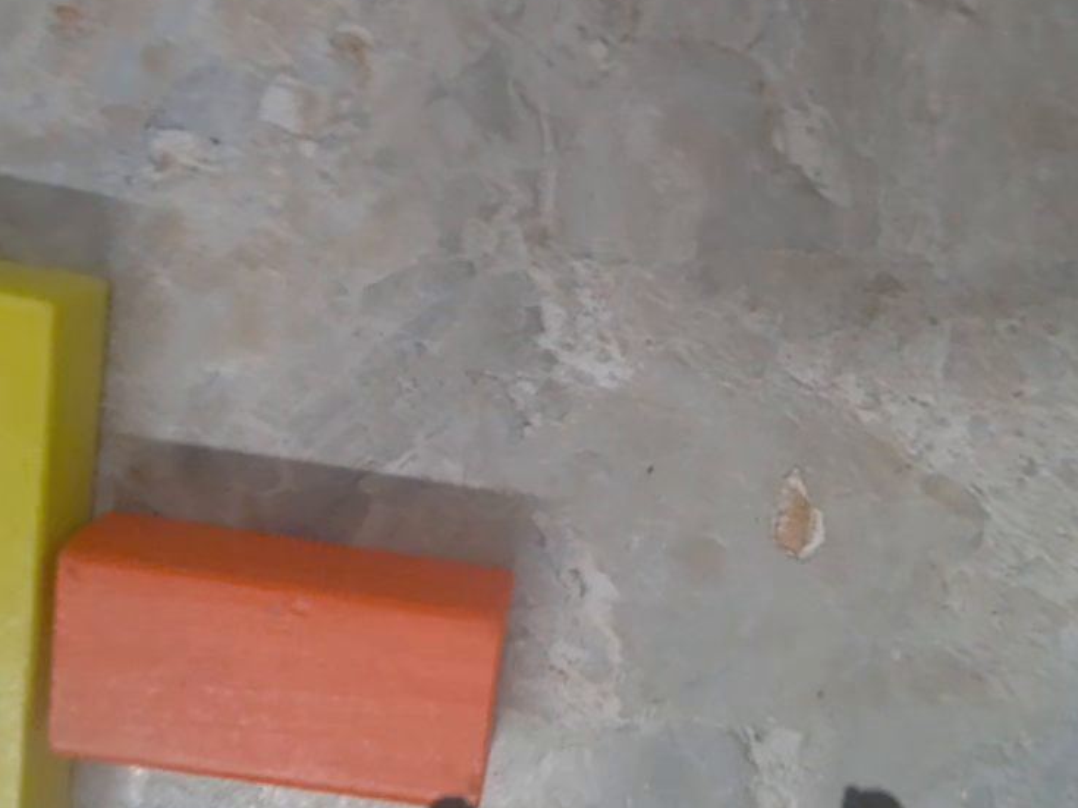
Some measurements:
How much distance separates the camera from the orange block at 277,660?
about 14 centimeters

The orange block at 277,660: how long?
about 6 centimeters

